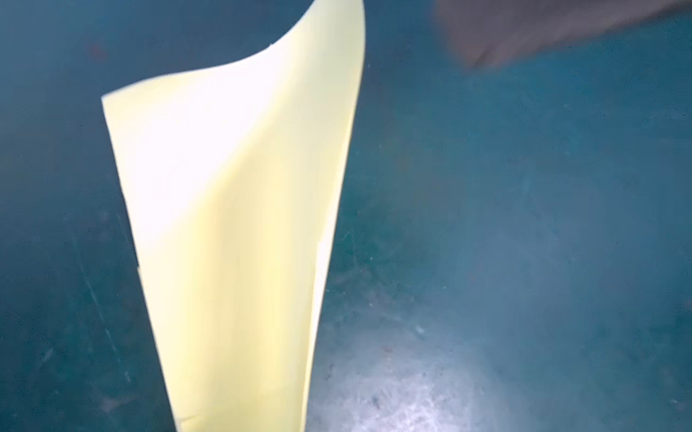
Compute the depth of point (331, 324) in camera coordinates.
Approx. 0.118 m.
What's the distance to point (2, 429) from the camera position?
Approx. 0.085 m.
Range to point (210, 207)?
Approx. 0.118 m.
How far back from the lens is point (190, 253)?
Approx. 0.112 m.
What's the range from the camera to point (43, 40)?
Approx. 0.120 m.
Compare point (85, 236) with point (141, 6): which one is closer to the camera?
Point (85, 236).
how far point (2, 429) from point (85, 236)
Approx. 0.056 m.
